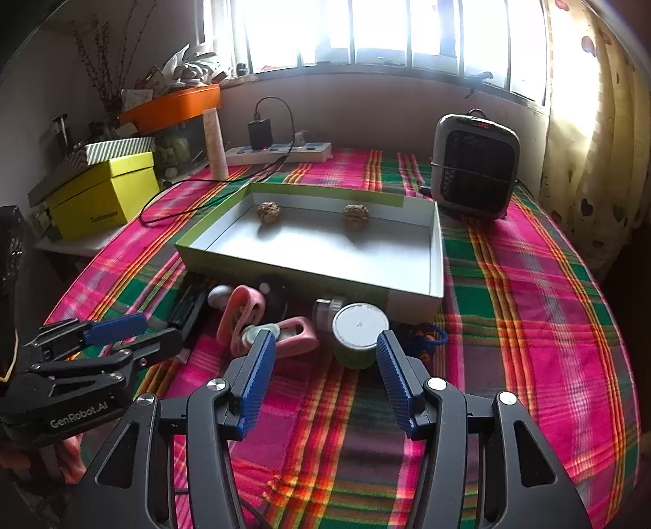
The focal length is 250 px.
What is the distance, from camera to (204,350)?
0.171 m

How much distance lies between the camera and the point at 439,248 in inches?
7.76

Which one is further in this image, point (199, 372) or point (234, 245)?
point (234, 245)

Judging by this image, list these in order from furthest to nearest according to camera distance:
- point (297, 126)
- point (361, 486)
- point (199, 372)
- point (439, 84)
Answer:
point (297, 126), point (439, 84), point (199, 372), point (361, 486)

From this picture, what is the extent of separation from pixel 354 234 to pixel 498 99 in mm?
587

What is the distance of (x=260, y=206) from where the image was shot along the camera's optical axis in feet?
0.924

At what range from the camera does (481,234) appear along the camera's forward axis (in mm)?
264

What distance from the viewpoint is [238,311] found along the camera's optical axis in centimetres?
16.9

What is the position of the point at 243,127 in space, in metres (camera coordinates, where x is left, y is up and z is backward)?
(0.221, 0.406, -0.588)

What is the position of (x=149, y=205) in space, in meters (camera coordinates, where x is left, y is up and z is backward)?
(0.345, 0.134, -0.396)

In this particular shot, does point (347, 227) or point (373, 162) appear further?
point (373, 162)

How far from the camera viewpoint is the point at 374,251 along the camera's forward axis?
245 millimetres

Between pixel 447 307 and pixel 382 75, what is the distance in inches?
22.41

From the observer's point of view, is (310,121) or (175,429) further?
(310,121)

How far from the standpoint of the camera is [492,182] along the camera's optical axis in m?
0.246

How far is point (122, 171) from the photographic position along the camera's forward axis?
0.318 metres

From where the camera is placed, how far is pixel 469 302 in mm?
191

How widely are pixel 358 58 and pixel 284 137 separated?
0.294 meters

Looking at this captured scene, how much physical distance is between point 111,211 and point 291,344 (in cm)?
44.5

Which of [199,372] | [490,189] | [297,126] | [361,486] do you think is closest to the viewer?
[361,486]

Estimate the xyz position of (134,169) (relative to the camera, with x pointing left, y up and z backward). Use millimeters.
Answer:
(367, 202, -353)

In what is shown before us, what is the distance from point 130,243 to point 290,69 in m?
0.553

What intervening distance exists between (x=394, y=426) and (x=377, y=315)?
71 millimetres
